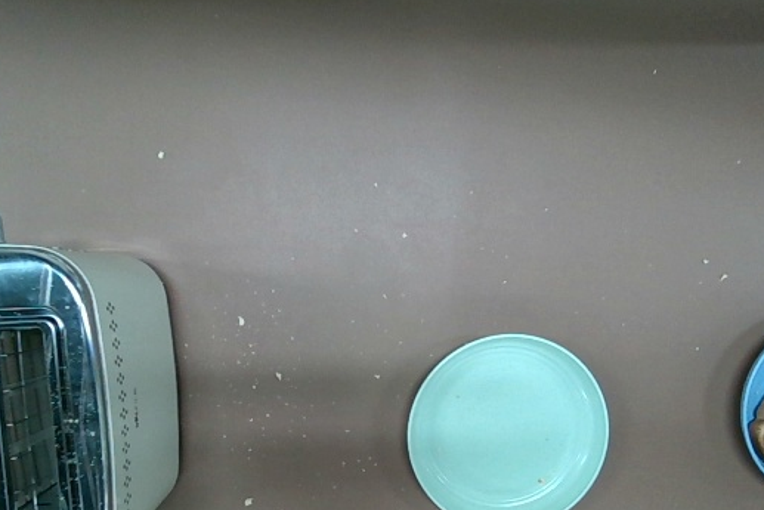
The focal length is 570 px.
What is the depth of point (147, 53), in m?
0.54
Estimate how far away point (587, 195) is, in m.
0.56
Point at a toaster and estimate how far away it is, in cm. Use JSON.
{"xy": [65, 330], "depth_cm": 38.4}
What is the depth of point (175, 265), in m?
0.56
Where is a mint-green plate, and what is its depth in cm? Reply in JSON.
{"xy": [509, 420], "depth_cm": 57.5}
